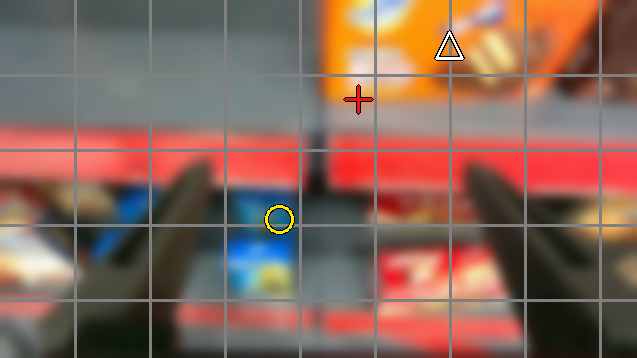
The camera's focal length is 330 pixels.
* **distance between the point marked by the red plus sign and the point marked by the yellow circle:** 362 millimetres
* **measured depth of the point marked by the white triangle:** 227 millimetres
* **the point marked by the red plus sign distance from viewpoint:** 264 millimetres
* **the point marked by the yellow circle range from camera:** 583 millimetres
